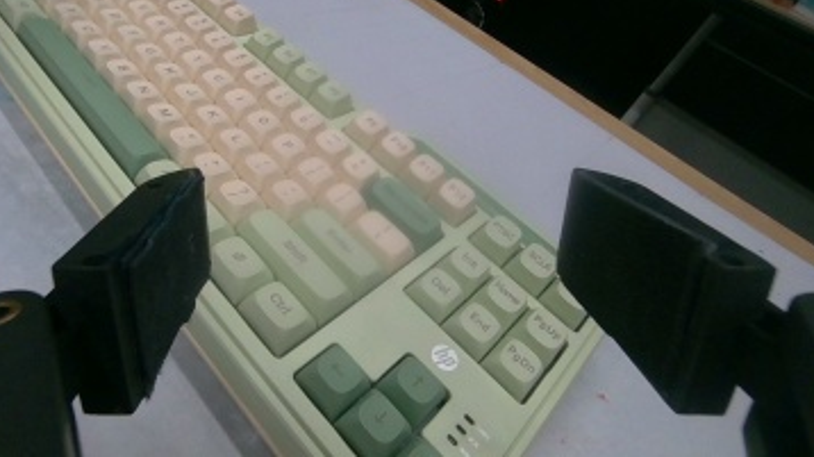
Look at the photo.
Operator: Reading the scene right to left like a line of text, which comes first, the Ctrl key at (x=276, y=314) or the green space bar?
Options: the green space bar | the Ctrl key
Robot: the Ctrl key
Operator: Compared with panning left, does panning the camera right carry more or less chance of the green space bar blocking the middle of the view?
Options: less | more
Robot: less
